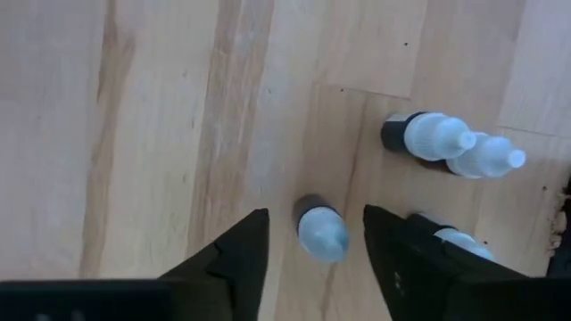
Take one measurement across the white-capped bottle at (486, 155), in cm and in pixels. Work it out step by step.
Physical size ≈ 1.5 cm
Endpoints: (486, 134), (486, 176)
Size in pixels = 176 − 134 = 42 px
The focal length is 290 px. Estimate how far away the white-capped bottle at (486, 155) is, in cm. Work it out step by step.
Depth = focal length × physical size / size in pixels = 290 × 1.5 / 42 = 10.4 cm
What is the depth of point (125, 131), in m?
0.129
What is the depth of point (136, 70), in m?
0.126
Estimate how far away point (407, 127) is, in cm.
11.2
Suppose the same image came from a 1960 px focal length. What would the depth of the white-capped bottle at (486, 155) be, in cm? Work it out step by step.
Depth = focal length × physical size / size in pixels = 1960 × 1.5 / 42 = 70.0 cm
